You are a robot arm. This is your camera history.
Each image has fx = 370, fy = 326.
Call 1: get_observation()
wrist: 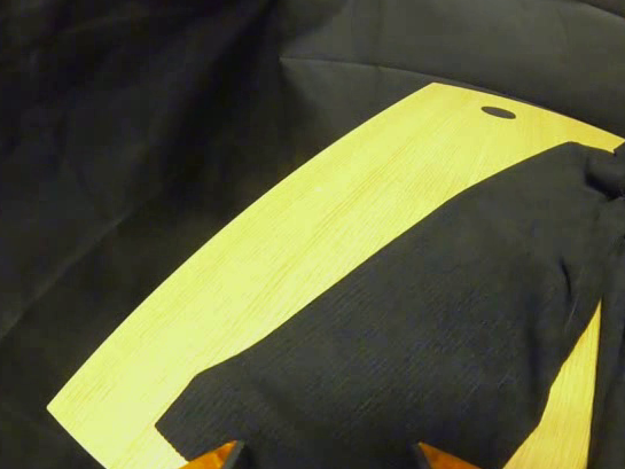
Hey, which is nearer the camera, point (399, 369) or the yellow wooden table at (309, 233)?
Point (399, 369).
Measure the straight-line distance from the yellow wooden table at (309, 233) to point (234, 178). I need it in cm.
Approximately 60.2 centimeters.
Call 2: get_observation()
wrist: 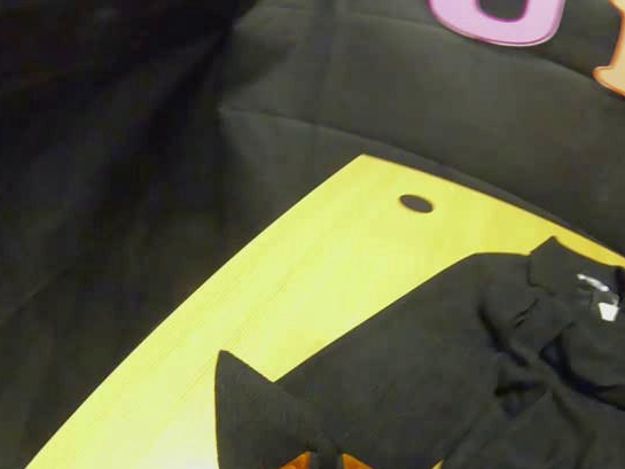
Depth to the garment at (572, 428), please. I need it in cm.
Approximately 18.6 centimeters.
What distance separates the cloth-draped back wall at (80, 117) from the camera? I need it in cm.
Approximately 46.8 centimeters.
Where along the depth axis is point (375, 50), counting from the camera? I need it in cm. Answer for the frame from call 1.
Approximately 75.7 centimeters.
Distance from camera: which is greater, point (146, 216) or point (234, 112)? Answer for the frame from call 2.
Point (234, 112).
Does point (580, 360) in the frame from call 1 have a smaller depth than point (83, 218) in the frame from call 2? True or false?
True.
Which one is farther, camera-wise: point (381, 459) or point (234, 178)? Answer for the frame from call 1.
Point (234, 178).
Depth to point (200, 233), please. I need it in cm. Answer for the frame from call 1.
Approximately 71.8 centimeters.
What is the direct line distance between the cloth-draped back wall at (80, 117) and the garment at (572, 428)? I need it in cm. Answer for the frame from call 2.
Approximately 74.2 centimeters.
